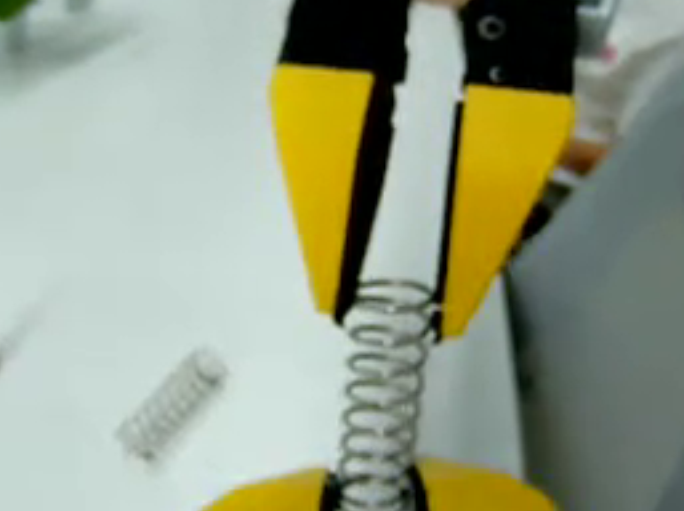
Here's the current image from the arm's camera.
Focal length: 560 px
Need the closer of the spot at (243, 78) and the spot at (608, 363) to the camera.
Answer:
The spot at (608, 363) is closest.
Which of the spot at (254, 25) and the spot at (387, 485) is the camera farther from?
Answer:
The spot at (254, 25) is more distant.
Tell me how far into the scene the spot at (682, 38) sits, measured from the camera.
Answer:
Around 29.1 in.
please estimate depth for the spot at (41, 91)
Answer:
18.4 in.
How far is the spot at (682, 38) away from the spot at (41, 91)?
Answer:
Estimated: 35.4 in.
